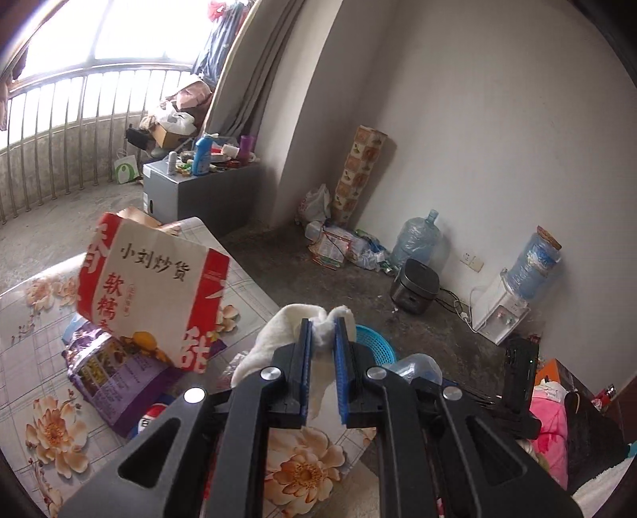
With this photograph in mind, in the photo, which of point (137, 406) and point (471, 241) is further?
point (471, 241)

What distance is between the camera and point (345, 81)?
1.132 meters

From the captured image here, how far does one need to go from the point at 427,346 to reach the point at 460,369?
221 mm

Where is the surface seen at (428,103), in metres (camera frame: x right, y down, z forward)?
(0.707, -1.071, 1.203)

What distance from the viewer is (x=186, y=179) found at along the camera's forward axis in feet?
2.809

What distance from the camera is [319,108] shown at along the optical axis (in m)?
1.141

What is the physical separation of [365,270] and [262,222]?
703mm

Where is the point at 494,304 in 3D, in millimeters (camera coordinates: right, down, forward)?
(1121, 225, 1259)

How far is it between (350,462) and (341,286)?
1.031 m

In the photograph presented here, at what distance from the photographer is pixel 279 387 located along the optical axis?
72 mm

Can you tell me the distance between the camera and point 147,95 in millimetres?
1231

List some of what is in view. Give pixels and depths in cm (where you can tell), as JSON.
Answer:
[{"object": "red-and-white snack bag", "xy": [151, 287], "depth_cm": 19.5}, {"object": "rice cooker", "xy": [413, 287], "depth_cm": 115.3}, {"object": "floral table", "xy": [48, 430]}, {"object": "white cloth glove", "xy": [279, 339], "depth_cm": 12.2}, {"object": "purple packet", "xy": [112, 371]}, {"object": "dispenser", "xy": [505, 311], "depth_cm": 118.3}]

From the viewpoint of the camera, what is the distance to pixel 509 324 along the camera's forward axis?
119.6cm

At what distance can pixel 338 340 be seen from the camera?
103 millimetres

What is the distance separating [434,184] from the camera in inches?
55.60

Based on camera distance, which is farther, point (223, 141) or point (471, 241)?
point (471, 241)

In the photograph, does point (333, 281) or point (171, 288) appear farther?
point (333, 281)

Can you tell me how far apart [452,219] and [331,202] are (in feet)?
2.719
